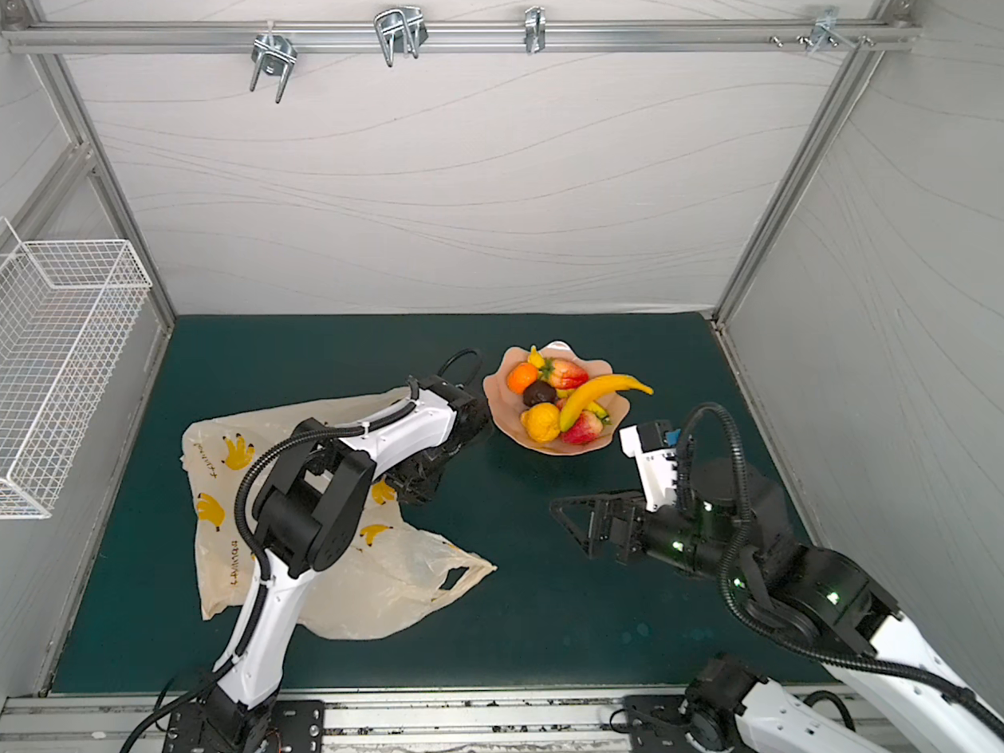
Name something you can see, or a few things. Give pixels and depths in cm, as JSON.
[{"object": "dark brown toy fruit", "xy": [541, 392], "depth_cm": 105.5}, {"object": "red strawberry toy", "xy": [564, 374], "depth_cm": 104.2}]
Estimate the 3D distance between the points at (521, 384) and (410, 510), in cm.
30.8
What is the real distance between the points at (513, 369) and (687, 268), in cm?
44.4
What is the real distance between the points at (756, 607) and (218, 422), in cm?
78.6
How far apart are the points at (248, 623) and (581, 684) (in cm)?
47.2
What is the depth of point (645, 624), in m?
0.85
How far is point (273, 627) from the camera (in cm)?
60.5
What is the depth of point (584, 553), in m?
0.60
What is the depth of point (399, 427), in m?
0.64
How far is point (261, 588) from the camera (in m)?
0.59
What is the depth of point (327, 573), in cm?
57.9
